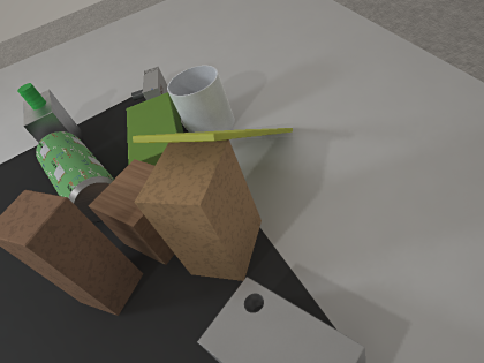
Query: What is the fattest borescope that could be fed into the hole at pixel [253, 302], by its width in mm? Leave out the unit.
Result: 13
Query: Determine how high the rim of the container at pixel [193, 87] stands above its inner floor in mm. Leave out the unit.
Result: 62
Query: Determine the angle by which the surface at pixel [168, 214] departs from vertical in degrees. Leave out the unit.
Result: 0
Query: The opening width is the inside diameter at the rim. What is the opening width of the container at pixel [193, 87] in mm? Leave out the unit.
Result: 56
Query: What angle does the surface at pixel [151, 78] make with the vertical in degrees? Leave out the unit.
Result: 89
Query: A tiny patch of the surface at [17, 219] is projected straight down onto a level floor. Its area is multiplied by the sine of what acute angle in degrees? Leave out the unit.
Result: 90
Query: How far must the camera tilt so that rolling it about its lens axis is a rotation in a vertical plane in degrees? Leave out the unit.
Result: 44
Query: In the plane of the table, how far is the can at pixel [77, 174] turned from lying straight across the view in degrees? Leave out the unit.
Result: 51
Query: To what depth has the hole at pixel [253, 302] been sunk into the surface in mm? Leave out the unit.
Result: 19
